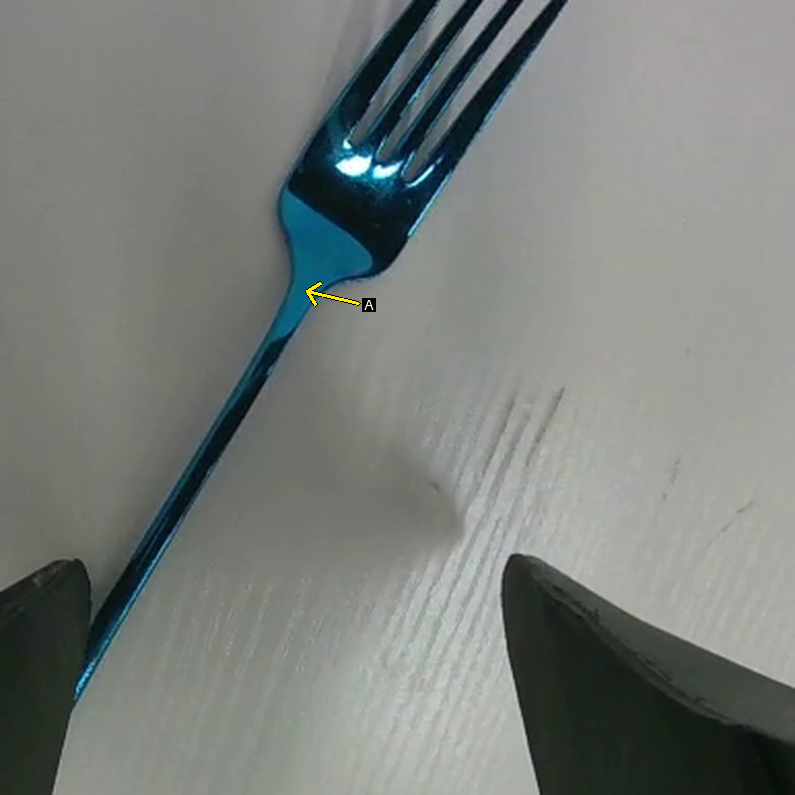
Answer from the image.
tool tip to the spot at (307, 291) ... 0.053 meters.
